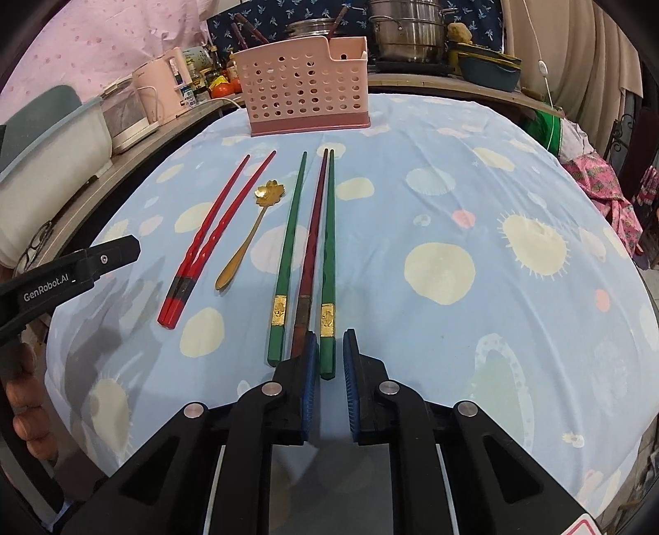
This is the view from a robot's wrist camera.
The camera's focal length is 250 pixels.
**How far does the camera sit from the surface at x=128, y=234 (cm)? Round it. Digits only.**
23

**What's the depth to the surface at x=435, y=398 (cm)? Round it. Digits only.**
10

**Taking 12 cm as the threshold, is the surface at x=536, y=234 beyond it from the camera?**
Yes.

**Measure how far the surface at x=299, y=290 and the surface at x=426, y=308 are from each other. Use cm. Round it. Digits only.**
7

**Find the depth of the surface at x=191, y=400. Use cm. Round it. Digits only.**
11

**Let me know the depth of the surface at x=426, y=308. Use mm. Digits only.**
134

